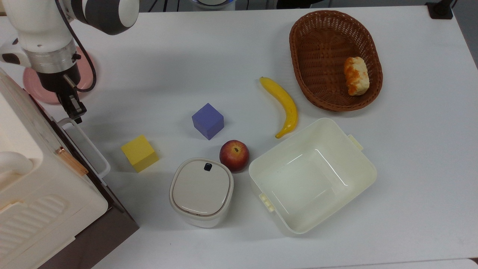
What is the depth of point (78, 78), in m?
0.666
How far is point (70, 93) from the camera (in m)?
0.665
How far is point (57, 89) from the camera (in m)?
0.644
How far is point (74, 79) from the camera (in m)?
0.654
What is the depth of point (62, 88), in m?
0.646
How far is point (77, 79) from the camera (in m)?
0.661
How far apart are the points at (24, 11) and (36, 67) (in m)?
0.114
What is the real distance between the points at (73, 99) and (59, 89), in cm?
3.8
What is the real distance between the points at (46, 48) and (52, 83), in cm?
8.7
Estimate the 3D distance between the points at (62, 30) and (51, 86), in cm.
12.1
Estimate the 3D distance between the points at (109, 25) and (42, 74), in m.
0.168
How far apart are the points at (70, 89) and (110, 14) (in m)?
0.190
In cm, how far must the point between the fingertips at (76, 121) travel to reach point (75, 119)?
2.6
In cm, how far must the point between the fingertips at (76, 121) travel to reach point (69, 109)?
6.2
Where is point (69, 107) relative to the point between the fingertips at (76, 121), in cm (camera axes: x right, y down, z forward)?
1.4, -2.6, -6.1
